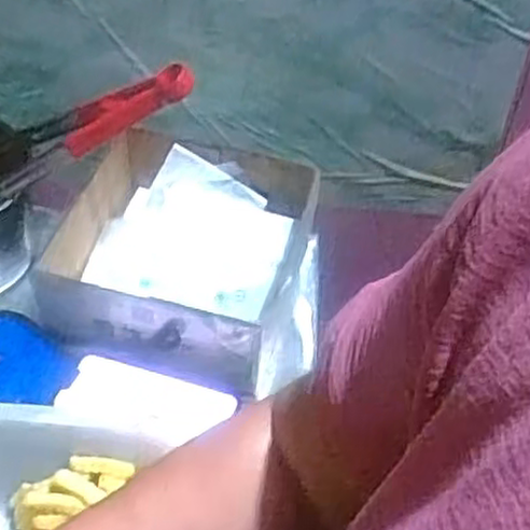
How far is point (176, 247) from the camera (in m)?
0.725
